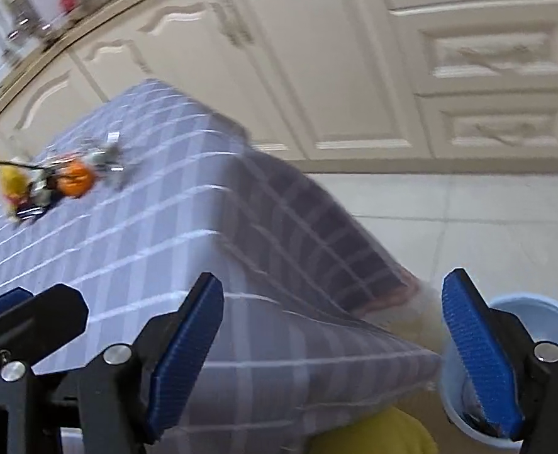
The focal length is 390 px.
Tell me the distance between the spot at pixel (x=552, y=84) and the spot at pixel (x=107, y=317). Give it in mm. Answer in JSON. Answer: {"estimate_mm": 881}
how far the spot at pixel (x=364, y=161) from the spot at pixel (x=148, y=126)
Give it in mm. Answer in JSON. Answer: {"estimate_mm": 870}
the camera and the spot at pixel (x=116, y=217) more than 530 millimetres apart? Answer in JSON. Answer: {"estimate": false}
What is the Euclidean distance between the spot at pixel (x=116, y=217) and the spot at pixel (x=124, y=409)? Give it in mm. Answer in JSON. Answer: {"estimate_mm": 239}
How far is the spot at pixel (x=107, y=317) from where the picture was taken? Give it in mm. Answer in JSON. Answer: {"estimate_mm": 217}
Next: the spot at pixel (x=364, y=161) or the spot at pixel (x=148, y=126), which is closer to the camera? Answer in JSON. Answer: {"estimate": "spot at pixel (x=148, y=126)"}
